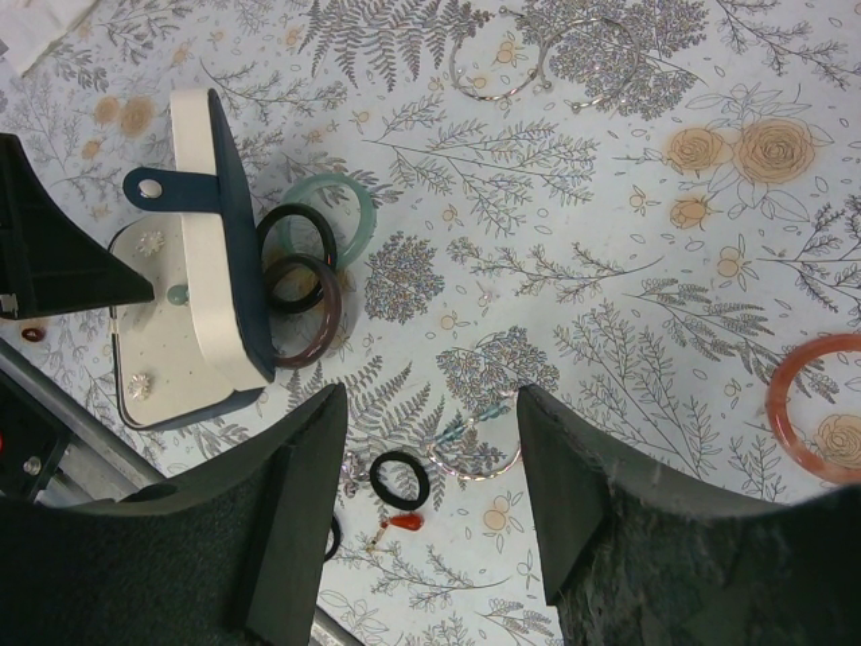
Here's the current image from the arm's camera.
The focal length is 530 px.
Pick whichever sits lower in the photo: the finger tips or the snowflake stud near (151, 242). the finger tips
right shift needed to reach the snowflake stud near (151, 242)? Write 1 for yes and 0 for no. 0
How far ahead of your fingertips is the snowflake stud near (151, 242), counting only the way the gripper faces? about 8.5 in
